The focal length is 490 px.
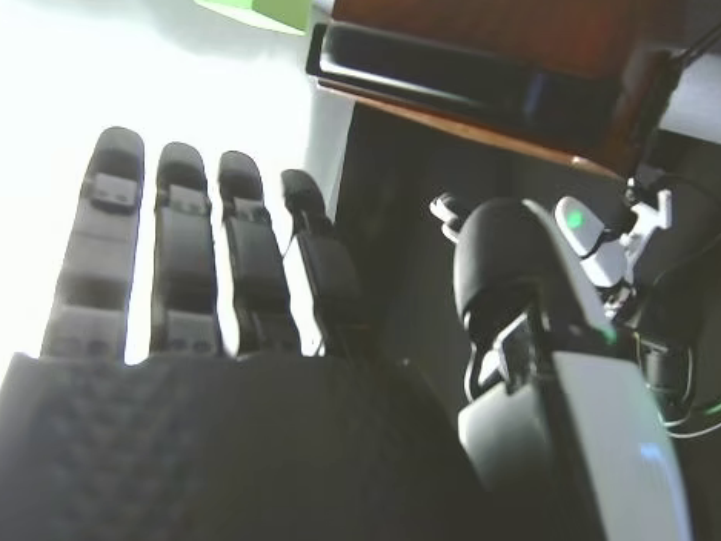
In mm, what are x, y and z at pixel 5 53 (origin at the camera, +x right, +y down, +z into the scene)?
(-241, -149, 322)

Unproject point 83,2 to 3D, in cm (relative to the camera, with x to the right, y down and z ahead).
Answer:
(-19.7, -19.2, 34.3)

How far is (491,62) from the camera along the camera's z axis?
0.177 metres

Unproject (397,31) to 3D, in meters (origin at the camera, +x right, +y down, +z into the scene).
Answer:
(0.015, -0.096, 0.200)

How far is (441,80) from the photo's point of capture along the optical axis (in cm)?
18.2

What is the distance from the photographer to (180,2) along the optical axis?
38.9cm

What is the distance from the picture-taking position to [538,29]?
0.179 metres

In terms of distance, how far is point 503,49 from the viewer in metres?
0.185

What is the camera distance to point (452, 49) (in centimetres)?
18.2

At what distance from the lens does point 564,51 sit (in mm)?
176

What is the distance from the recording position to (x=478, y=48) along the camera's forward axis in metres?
0.188

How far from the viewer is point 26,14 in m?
0.323
